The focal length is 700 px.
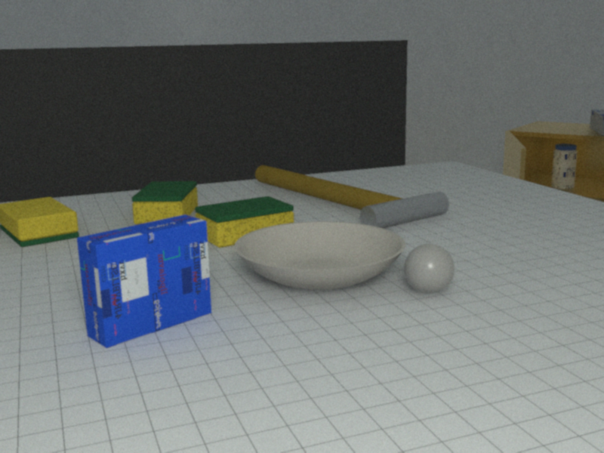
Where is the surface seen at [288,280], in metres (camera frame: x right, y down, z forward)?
(-0.010, 0.042, 0.543)

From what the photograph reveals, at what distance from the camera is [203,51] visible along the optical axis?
113.2 cm

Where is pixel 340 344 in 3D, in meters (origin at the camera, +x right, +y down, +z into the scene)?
(0.026, 0.079, 0.467)

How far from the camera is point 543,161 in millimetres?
2664

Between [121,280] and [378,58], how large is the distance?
0.89 metres

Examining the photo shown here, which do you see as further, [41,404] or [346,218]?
[346,218]

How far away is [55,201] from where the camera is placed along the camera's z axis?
778 mm

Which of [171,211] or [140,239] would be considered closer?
[140,239]

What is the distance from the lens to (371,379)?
41.9 cm

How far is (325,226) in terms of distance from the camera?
660 millimetres

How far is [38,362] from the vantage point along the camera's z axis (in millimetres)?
451

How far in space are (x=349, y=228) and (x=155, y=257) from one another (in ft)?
0.74

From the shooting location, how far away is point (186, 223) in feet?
1.64

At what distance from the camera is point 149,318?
48.7 centimetres

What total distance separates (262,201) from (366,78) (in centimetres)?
57.8

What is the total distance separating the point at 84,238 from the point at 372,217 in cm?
34.6

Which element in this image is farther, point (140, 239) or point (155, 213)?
point (155, 213)
